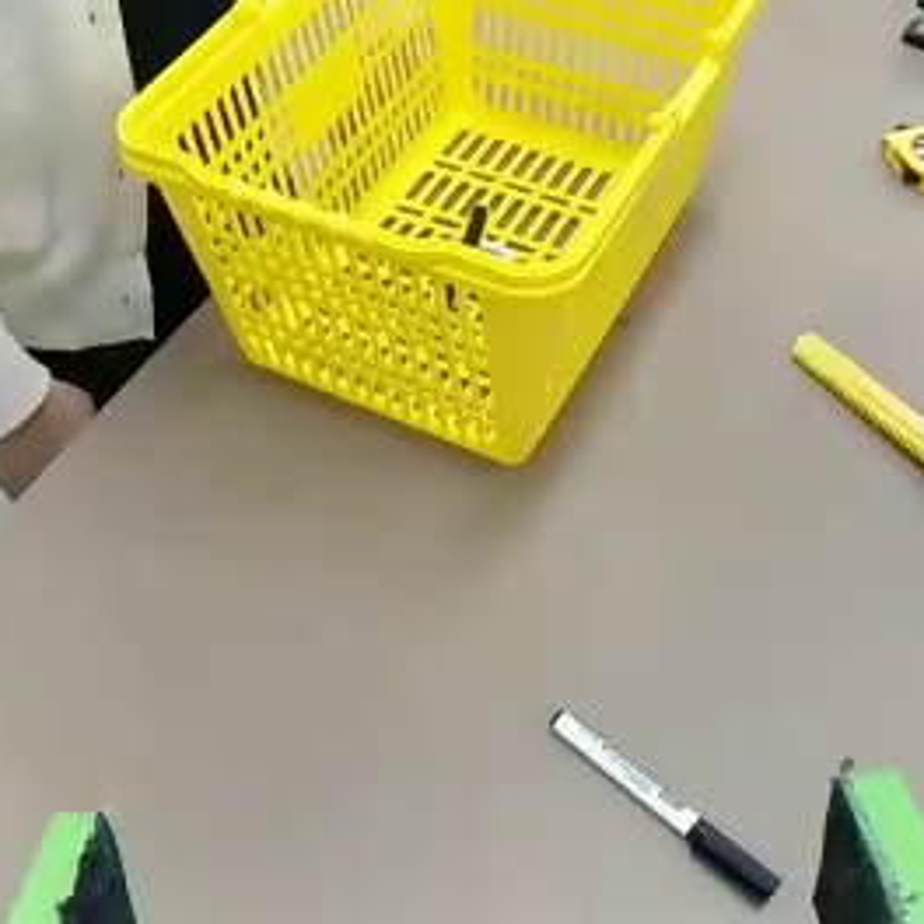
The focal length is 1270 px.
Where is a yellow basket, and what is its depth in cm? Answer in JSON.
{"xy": [498, 50], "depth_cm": 86.0}
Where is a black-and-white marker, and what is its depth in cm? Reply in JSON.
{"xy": [701, 838], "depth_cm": 56.6}
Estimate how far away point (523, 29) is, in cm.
83.9
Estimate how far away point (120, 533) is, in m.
0.69
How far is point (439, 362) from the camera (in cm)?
64.1
